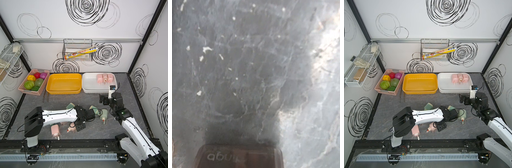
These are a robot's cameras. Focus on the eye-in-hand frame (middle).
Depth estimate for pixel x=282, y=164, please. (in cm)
Approximately 12.5 cm
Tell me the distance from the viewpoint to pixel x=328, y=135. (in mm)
Approximately 133 mm
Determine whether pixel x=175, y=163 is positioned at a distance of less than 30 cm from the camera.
Yes
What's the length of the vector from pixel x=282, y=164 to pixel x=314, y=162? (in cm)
Approximately 2.9 cm
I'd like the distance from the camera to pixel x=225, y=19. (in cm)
Approximately 10.4 cm
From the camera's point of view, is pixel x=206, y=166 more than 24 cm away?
No
